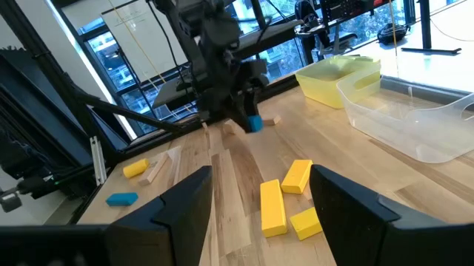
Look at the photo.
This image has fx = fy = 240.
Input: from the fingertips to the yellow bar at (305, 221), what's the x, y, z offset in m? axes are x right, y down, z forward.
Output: (0.062, 0.081, 0.161)
